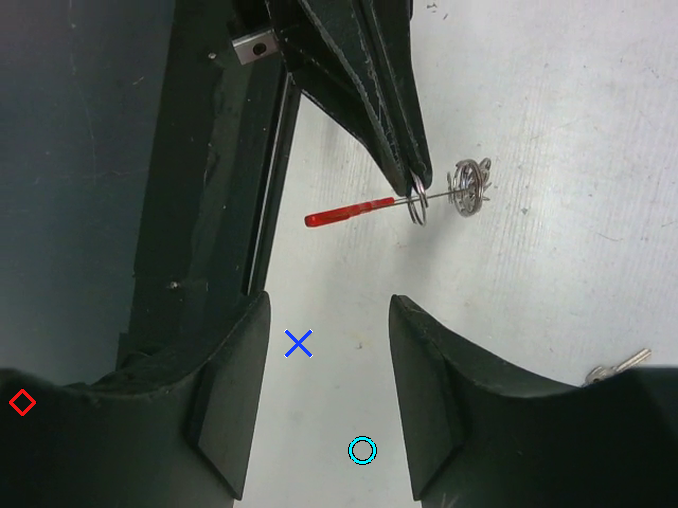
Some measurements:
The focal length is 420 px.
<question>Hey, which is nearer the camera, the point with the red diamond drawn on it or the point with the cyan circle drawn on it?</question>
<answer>the point with the red diamond drawn on it</answer>
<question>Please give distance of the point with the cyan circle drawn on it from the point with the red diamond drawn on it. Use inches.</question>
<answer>15.9 inches</answer>
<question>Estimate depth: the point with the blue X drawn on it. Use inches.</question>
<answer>16.3 inches</answer>
